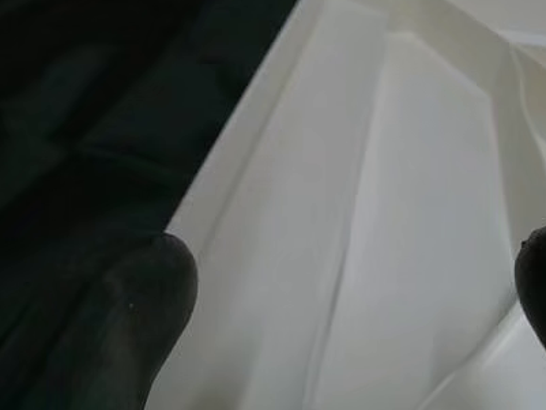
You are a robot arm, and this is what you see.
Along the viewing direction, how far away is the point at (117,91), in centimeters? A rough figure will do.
29
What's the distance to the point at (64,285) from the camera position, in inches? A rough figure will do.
3
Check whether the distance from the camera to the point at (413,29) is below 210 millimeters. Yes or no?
No.
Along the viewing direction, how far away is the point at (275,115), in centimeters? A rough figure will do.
21
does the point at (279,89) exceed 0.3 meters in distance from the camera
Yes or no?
No.
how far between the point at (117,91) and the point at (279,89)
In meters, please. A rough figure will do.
0.11
